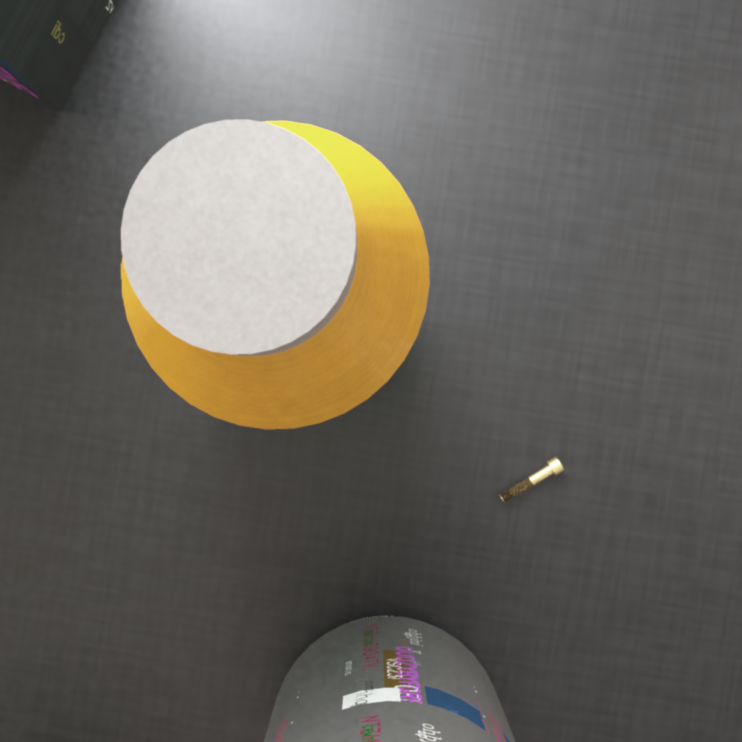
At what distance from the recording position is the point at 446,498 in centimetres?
27.0

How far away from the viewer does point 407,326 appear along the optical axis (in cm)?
16.1

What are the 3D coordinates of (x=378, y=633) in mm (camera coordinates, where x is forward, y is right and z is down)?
(246, 2, 69)

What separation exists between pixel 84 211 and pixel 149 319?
0.13 m

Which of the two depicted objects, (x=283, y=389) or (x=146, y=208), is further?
(x=283, y=389)

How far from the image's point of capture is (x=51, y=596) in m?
0.27

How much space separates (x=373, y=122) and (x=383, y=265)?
0.440 feet

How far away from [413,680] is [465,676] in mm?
25

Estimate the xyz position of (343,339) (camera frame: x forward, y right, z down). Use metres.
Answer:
(0.145, -0.004, -0.005)

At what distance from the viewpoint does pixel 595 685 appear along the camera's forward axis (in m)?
0.27

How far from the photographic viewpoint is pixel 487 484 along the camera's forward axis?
270 millimetres

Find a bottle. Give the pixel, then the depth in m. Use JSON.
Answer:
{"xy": [271, 271], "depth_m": 0.119}

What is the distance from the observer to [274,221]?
0.12 meters

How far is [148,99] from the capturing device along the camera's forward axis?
0.27 meters

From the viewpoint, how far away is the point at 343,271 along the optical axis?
11.9 centimetres

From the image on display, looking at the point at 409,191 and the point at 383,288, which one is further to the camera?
the point at 409,191

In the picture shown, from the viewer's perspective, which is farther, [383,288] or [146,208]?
[383,288]

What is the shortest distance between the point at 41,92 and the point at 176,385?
0.434 ft
